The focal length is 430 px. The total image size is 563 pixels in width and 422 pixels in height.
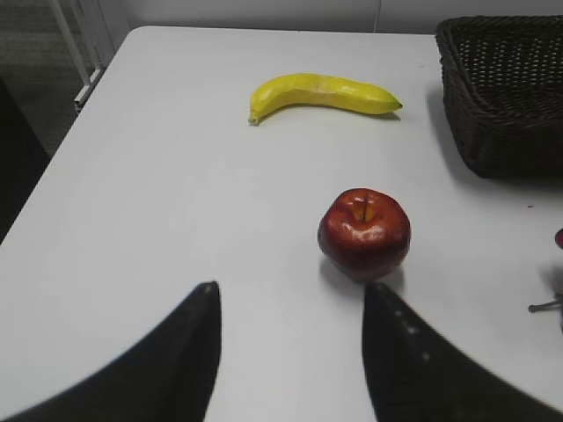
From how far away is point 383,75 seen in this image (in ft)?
1.856

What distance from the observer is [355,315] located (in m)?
0.353

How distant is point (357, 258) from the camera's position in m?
0.324

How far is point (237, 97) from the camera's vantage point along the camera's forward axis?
0.539m

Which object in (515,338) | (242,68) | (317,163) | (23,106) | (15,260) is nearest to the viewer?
(515,338)

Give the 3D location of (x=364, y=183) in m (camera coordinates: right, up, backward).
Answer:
(0.085, 0.014, -0.443)

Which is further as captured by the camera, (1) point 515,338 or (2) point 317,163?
(2) point 317,163

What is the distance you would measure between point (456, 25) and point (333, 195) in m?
0.239

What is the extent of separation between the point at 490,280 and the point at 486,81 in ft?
0.871

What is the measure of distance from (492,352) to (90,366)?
0.998ft

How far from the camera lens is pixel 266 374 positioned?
323mm

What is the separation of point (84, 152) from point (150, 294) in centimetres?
20.2

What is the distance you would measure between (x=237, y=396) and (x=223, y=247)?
12.8cm

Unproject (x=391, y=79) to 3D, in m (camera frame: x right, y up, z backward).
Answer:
(0.141, 0.151, -0.560)

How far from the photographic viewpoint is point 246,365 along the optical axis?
0.328 metres

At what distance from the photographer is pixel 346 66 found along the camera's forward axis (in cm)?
57.8

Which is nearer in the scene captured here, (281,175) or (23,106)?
(281,175)

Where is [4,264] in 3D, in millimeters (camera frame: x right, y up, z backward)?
(-246, -60, -389)

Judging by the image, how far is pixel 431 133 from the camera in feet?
1.611

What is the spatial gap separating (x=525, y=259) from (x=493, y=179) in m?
0.093

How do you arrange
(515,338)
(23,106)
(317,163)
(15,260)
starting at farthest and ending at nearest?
(23,106) → (317,163) → (15,260) → (515,338)

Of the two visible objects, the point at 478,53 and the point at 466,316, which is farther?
the point at 478,53

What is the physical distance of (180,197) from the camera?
43.3cm
